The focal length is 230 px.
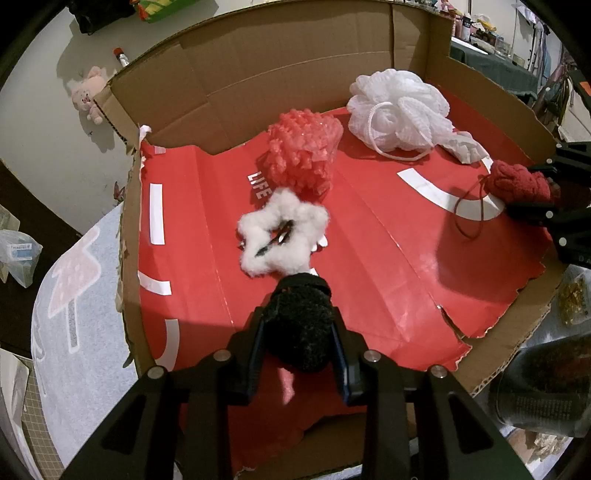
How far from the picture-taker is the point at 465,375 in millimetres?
76

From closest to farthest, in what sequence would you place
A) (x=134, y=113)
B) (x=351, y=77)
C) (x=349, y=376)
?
(x=349, y=376) → (x=134, y=113) → (x=351, y=77)

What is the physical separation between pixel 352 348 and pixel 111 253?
0.246 meters

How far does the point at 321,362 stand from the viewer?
94mm

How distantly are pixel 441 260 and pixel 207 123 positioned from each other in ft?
0.745

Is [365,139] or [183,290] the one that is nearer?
[183,290]

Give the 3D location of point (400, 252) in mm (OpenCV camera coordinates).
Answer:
(67, -2, 136)

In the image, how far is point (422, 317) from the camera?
0.379 ft

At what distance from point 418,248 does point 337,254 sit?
0.055m

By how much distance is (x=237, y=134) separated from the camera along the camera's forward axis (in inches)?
7.99

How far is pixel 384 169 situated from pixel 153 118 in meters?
0.207

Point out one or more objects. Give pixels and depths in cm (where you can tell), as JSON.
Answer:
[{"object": "white fluffy scrunchie", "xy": [283, 231], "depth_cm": 14.3}, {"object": "white bath pouf", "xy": [399, 111], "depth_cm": 13.5}, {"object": "red mesh puff", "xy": [303, 159]}, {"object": "pale rug", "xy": [67, 303]}, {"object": "red-lined cardboard box", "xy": [288, 74], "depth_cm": 16.5}]

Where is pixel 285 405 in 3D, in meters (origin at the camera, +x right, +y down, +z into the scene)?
(-0.006, 0.080, 0.103)

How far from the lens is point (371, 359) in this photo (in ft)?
0.245

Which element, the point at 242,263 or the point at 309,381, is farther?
the point at 242,263

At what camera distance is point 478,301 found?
4.32 inches

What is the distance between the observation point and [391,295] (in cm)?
12.6

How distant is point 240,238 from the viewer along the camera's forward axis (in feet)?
0.521
